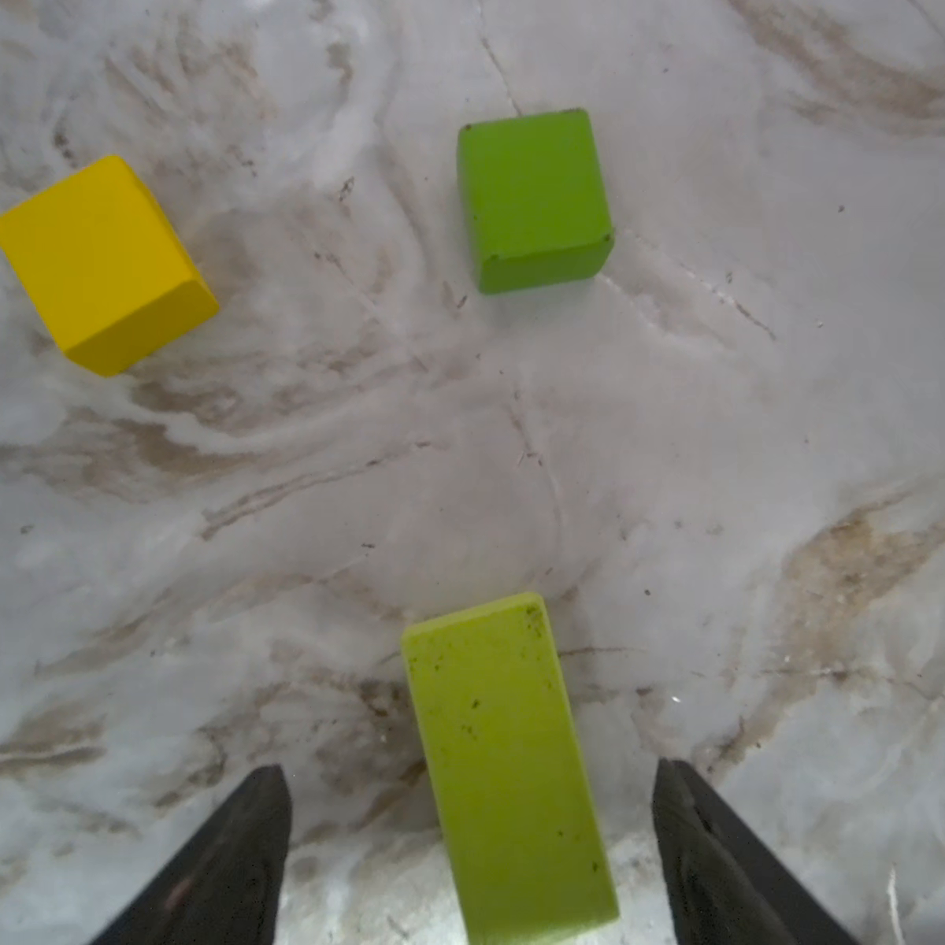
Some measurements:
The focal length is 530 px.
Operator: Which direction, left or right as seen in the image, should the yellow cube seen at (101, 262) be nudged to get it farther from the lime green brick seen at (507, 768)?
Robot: left
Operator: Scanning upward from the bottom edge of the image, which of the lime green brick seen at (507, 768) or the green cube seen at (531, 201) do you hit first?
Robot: the lime green brick
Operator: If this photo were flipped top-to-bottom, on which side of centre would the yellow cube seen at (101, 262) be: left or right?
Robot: left
